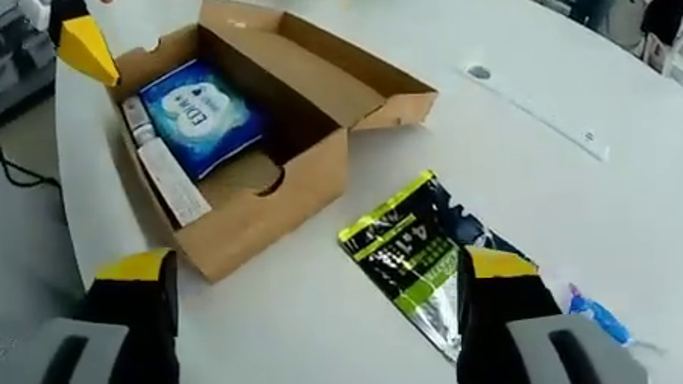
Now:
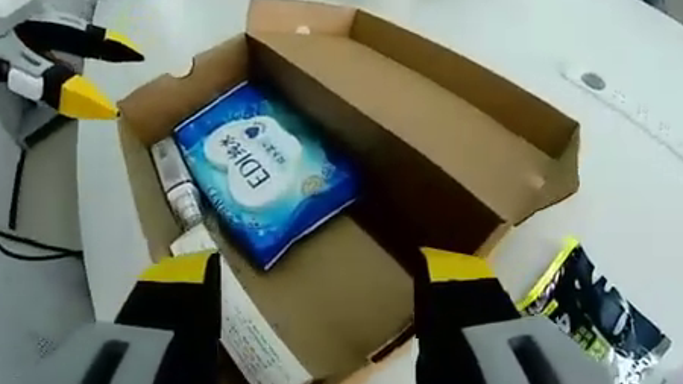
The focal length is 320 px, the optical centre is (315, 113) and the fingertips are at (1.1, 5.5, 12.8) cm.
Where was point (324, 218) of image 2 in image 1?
[241, 146]
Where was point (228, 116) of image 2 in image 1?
[181, 82]
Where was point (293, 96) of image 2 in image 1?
[228, 69]
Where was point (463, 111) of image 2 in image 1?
[346, 80]
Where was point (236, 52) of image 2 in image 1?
[190, 36]
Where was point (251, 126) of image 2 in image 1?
[196, 89]
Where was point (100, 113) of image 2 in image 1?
[91, 67]
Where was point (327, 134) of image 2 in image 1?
[249, 94]
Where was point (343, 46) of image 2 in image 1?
[270, 37]
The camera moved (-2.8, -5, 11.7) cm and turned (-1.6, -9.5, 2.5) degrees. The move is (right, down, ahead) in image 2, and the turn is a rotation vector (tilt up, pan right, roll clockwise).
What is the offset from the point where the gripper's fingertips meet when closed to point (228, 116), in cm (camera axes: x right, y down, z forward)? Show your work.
In image 1: (181, 82)
Lens distortion: small
With the camera's turn undone = (181, 82) rotated by (1.6, 9.5, -2.5) degrees = (238, 79)
Disparity in y = 79 - 116 = -37 px
Pixels from centre = 79 - 113 = -34 px
Depth = (focal length * move down - pixels from centre * move ahead) / disparity = (320 * (-5) - (-34) * 11.7) / (-37) = (-1600 - (-397.8)) / (-37) = -1202.2 / (-37) = 32.5 cm
Right of the camera ~ -9.1 cm
Down from the camera ~ 0.2 cm
Offset = (right, down, depth) - fingertips = (-9.1, 0.2, 32.5) - (1.1, 5.5, 12.8) = (-10.2, -5.3, 19.7) cm
Is that point where the fingertips would close? no
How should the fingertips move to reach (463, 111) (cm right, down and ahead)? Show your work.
In image 1: (346, 80)
Lens distortion: too large to triangulate
Estimated depth ~ 26.9 cm
Right of the camera ~ 13.4 cm
Down from the camera ~ -0.2 cm
Offset = (right, down, depth) - fingertips = (13.4, -0.2, 26.9) - (1.1, 5.5, 12.8) = (12.3, -5.7, 14.1) cm
Is that point where the fingertips would close? no
